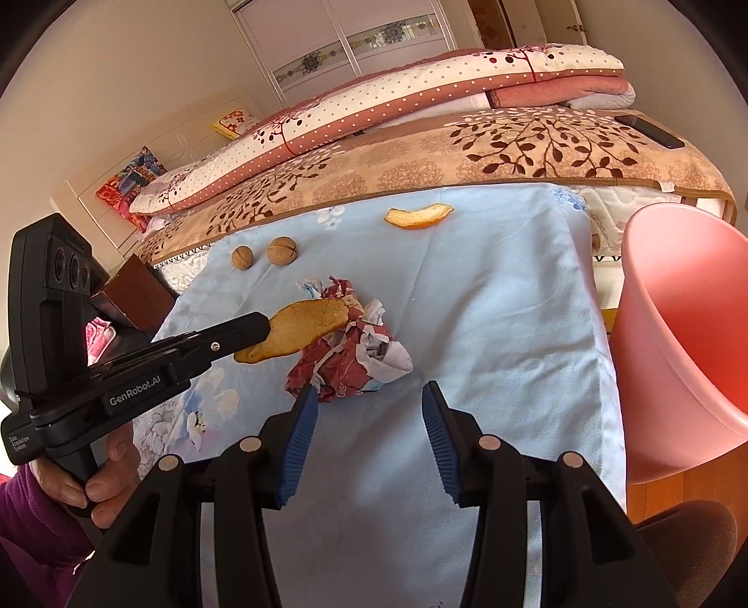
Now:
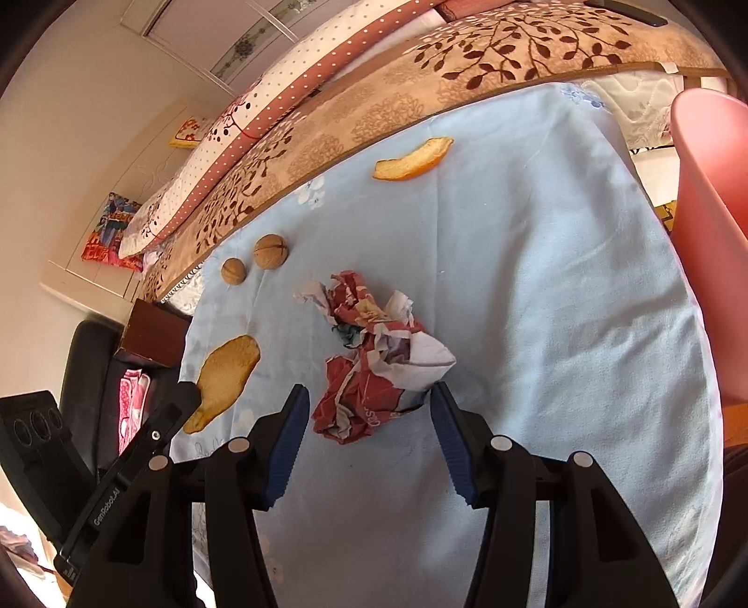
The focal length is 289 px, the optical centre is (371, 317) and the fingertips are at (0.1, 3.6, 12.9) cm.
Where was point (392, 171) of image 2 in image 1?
[400, 219]
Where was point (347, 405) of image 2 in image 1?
[322, 375]
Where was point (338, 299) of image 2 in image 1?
[330, 293]
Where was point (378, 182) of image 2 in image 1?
[387, 225]
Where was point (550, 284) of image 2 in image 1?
[489, 323]
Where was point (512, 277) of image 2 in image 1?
[461, 312]
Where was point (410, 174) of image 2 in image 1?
[412, 225]
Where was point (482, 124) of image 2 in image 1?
[479, 203]
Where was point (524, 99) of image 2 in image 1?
[520, 192]
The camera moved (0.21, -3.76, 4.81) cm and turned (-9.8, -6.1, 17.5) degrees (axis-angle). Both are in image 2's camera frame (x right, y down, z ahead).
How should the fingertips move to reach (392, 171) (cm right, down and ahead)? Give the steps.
Match in image 1: (400, 219)
Lens distortion: too large to triangulate
Depth by eye: about 20.9 cm
Right of the camera: about 1.7 cm
Down from the camera: about -11.7 cm
Offset = (right, down, depth) - fingertips = (1.7, -11.7, 20.9) - (0.1, 3.6, 12.9) = (1.6, -15.3, 8.0) cm
If I closed now, would that point be between the fingertips? no
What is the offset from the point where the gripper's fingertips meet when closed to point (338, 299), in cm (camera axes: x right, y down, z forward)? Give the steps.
Match in image 1: (330, 293)
Lens distortion: small
Corrected for the turn = (330, 293) rotated by (9.8, 6.1, -17.5) degrees = (347, 252)
Parallax in y = 252 - 299 = -47 px
Pixels from centre = 252 - 317 = -65 px
Depth = (focal length * move down - pixels from centre * move ahead) / parallax = (289 * (-3.76) - (-65) * 4.81) / (-47) = (-1086.64 - (-312.65)) / (-47) = -773.99 / (-47) = 16.5 cm
Right of the camera = (x - centre x) * depth / focal length = (338 - 371) * 16.5 / 289 = -1.9 cm
Down from the camera = (y - centre y) * depth / focal length = (299 - 317) * 16.5 / 289 = -1.0 cm
Offset = (right, down, depth) - fingertips = (-1.9, -1.0, 16.5) - (0.1, 3.6, 12.9) = (-2.0, -4.6, 3.6) cm
If I closed now, would that point be between the fingertips? no
